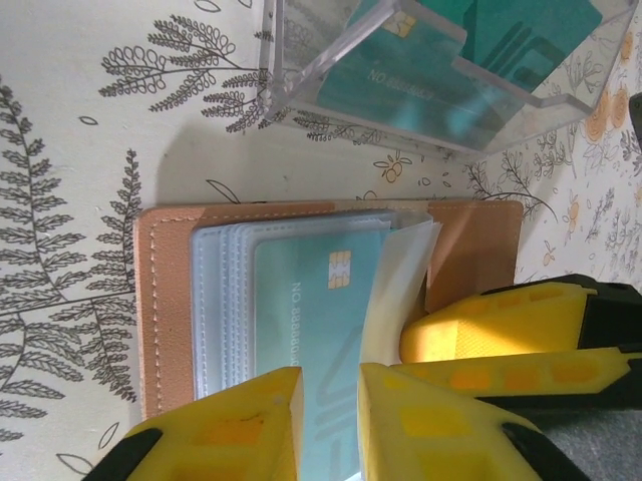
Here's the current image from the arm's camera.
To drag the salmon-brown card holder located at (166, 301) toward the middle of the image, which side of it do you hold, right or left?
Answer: Right.
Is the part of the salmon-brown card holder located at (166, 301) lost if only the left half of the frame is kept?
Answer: No.
